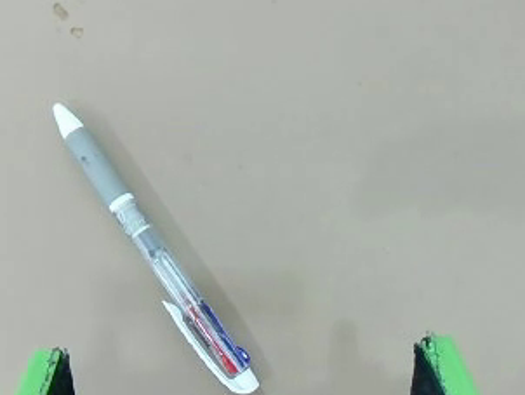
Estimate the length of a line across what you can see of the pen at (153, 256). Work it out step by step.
Actual size ~ 13.6 cm
Endpoints: (54, 118), (249, 391)
Size in pixels = sqrt((249 - 54)**2 + (391 - 118)**2) = 335 px
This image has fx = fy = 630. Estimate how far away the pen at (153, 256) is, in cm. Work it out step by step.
Depth = focal length * actual size / size in pixels = 630 * 13.6 / 335 = 25.6 cm
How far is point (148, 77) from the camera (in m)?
0.26
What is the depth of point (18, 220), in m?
0.26
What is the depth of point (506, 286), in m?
0.23
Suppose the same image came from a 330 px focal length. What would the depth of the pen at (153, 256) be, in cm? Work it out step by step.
Depth = focal length * actual size / size in pixels = 330 * 13.6 / 335 = 13.4 cm
